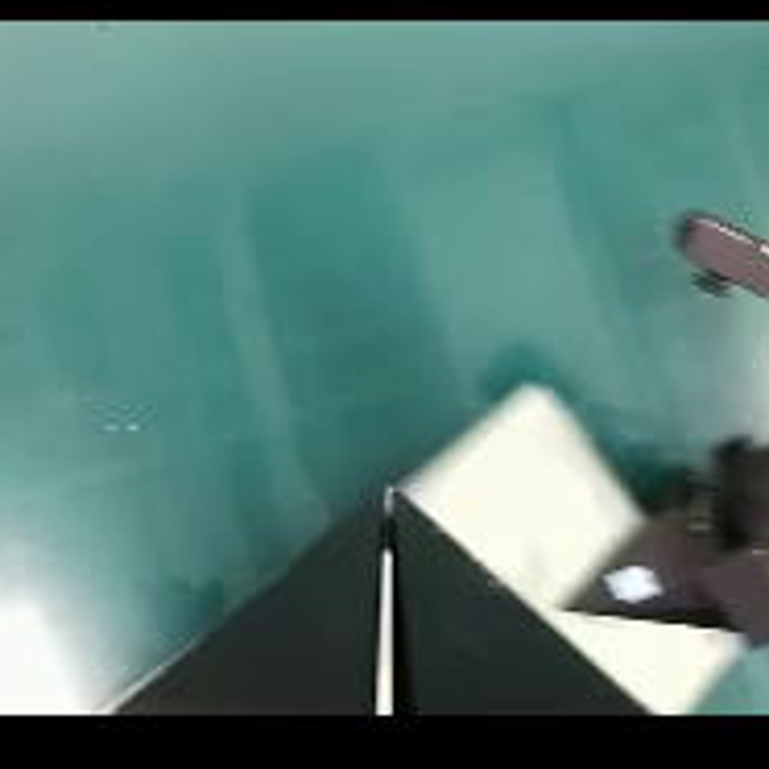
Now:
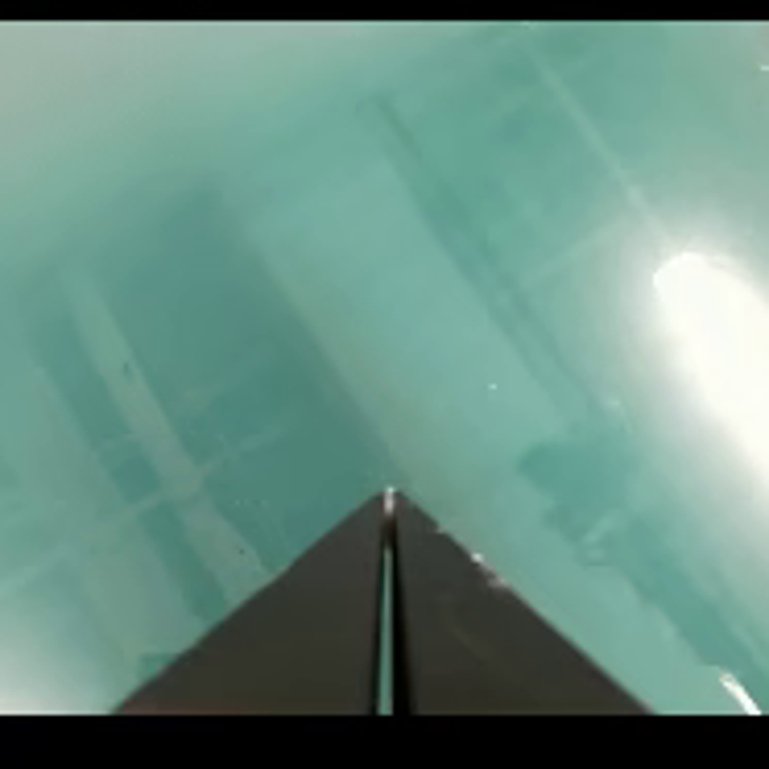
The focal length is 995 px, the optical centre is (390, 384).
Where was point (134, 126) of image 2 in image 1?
[485, 95]
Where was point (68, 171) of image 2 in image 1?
[419, 124]
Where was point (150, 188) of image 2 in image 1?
[490, 157]
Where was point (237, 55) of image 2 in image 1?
[589, 49]
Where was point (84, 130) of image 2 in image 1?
[440, 88]
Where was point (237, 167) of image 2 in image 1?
[572, 156]
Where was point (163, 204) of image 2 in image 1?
[499, 175]
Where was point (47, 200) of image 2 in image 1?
[397, 147]
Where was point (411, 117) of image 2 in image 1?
[740, 145]
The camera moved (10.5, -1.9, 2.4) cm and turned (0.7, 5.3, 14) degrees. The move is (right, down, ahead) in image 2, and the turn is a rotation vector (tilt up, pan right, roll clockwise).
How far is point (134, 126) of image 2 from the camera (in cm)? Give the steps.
Same point in image 1: (485, 95)
Lens distortion: small
Corrected for the turn = (485, 95) rotated by (-0.7, -5.3, -14) degrees = (323, 105)
Parallax in x = 323 − 134 = 189 px
Pixels from centre = 323 − 390 = -67 px
Depth = (focal length × move right − pixels from centre × move ahead) ÷ parallax = (995 × 10.5 − (-67) × 2.4) ÷ 189 = (10447.5 − (-160.8)) ÷ 189 = 10608.3 ÷ 189 = 56.1 cm
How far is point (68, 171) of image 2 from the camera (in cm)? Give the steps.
Same point in image 1: (419, 124)
Lens distortion: small
Corrected for the turn = (419, 124) rotated by (-0.7, -5.3, -14) degrees = (265, 148)
Parallax in x = 265 − 68 = 197 px
Pixels from centre = 265 − 390 = -125 px
Depth = (focal length × move right − pixels from centre × move ahead) ÷ parallax = (995 × 10.5 − (-125) × 2.4) ÷ 197 = (10447.5 − (-300)) ÷ 197 = 10747.5 ÷ 197 = 54.6 cm
